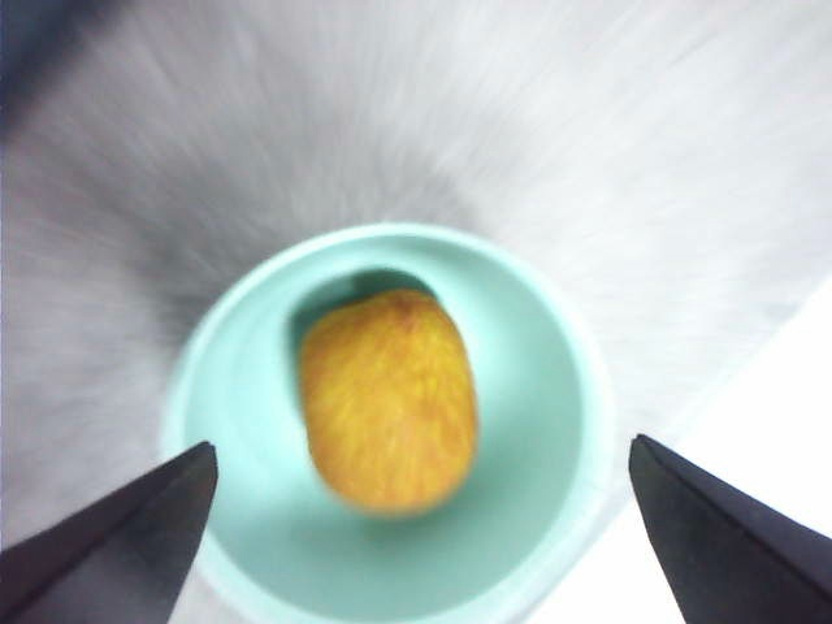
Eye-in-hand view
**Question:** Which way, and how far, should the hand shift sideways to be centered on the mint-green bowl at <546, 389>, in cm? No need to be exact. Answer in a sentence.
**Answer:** The side offset from the fingertips to the mint-green bowl at <546, 389> works out to 4 centimetres right.

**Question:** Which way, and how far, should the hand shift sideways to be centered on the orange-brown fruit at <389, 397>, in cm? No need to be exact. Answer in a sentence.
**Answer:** The side offset from the fingertips to the orange-brown fruit at <389, 397> works out to 1 centimetre left.

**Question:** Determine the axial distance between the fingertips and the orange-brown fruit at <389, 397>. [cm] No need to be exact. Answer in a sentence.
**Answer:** In the pointing direction, the distance still to close between the jaws and the orange-brown fruit at <389, 397> is 4 centimetres.

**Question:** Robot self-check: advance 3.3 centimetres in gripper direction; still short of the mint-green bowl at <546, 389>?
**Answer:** Yes.

